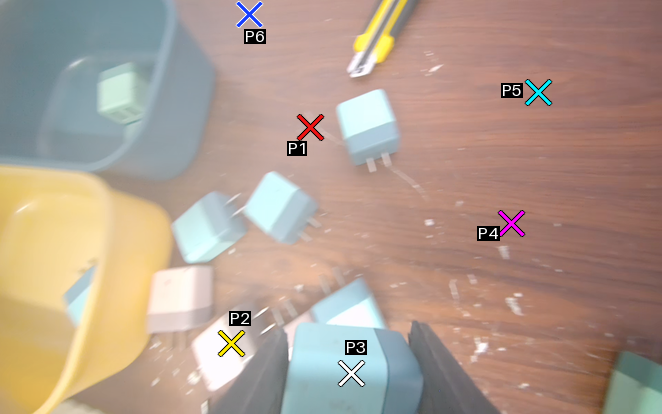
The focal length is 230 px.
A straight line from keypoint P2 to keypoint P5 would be 328mm long.
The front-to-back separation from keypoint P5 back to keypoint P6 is 94mm.
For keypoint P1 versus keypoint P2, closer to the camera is keypoint P2.
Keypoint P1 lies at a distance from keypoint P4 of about 201mm.
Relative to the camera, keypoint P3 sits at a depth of 69mm.
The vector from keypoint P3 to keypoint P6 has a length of 389mm.
